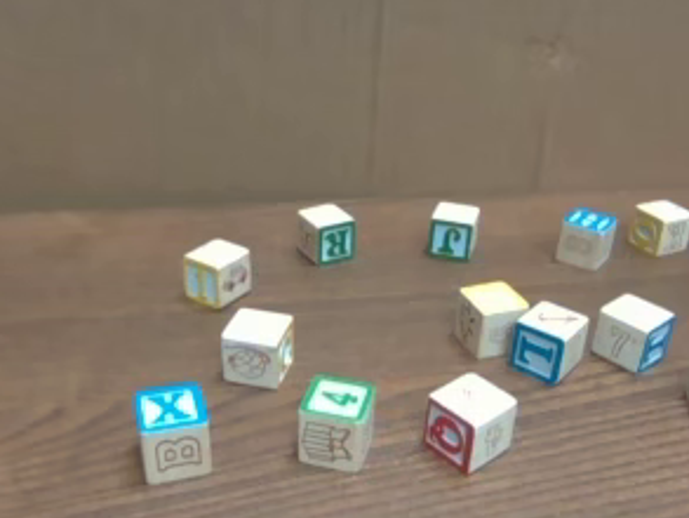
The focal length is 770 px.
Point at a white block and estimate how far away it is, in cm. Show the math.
Position in the image: (257, 333)
Opposite edges: (257, 309), (257, 384)
Size in pixels = 384 − 309 = 75 px
Actual size ≈ 4.0 cm
Distance = focal length × actual size ÷ size in pixels = 770 × 4.0 ÷ 75 = 41.1 cm
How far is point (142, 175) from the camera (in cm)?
61.4
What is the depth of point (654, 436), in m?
0.382
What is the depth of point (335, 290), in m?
0.503
